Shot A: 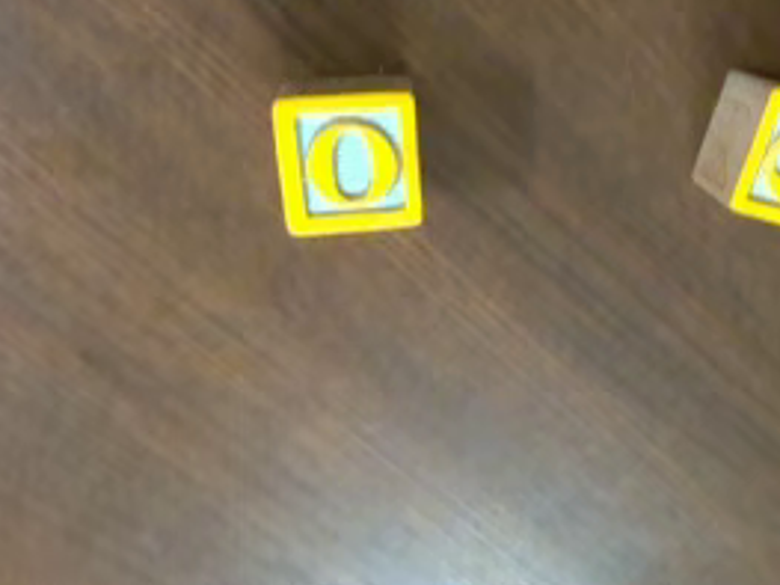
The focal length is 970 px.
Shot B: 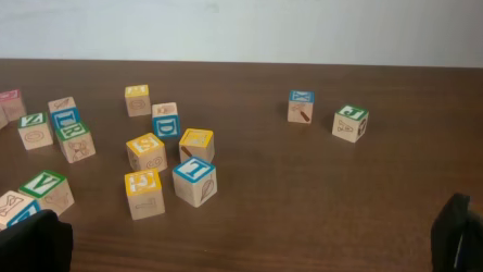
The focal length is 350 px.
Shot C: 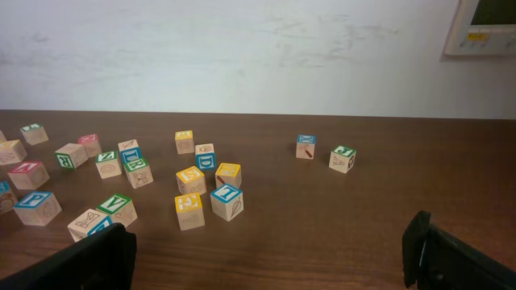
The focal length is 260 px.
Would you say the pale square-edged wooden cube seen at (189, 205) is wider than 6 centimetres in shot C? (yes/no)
no
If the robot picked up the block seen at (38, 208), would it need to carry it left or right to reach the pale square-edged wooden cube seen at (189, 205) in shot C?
right
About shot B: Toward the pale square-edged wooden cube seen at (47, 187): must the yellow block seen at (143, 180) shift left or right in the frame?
left
